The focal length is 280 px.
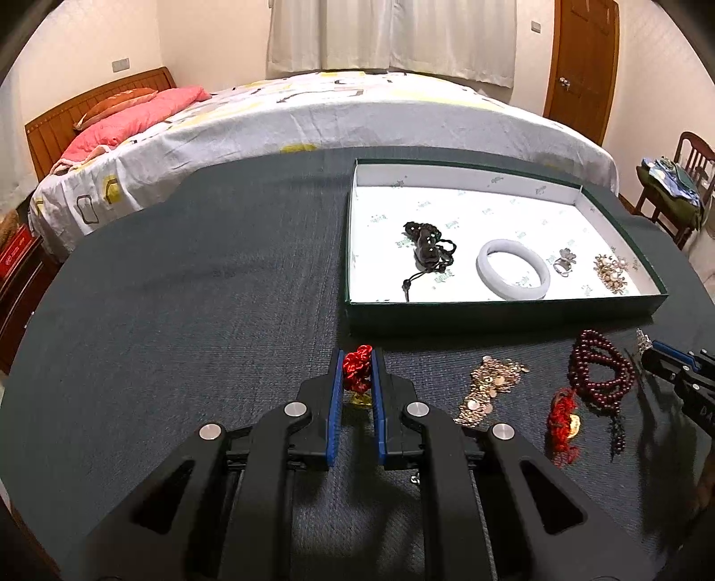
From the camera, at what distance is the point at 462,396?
0.469 feet

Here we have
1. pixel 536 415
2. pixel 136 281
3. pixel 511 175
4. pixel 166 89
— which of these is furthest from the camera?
pixel 166 89

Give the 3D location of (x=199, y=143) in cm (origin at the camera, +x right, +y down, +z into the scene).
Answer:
(-34.8, -31.8, 47.0)

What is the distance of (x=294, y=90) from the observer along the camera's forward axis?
71.9cm

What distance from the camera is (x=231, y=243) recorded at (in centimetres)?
24.2

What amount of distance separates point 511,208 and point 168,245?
1.287ft

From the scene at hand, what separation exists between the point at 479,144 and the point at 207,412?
601mm

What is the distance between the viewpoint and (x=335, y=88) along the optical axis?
0.690 m

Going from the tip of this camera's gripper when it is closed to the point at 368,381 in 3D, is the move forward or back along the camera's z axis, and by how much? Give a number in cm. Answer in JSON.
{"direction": "back", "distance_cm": 1.9}

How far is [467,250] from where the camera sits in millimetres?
227

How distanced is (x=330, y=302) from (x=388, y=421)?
0.128 metres

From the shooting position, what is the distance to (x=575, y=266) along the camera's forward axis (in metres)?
0.214

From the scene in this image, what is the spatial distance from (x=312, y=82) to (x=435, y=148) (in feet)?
2.655

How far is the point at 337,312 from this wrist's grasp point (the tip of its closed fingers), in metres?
0.060

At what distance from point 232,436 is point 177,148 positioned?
65.8cm

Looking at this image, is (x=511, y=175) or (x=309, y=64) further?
(x=309, y=64)

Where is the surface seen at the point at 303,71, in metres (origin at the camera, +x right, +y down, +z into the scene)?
(-0.352, -1.418, 1.358)

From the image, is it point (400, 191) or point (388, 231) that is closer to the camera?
point (388, 231)

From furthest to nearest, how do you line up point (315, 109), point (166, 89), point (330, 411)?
point (166, 89) → point (315, 109) → point (330, 411)

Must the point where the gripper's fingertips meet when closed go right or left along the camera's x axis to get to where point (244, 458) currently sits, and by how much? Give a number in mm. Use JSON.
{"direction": "left", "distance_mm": 29}

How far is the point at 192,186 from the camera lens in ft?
1.278

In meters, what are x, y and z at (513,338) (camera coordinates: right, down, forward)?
(0.107, 0.034, 0.166)

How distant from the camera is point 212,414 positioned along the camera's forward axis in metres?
0.135

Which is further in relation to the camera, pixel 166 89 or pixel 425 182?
pixel 166 89

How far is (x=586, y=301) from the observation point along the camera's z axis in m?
0.141

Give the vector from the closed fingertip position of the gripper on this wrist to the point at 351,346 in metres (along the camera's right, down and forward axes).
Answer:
(-0.004, 0.001, 0.038)

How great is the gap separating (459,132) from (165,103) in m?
1.302
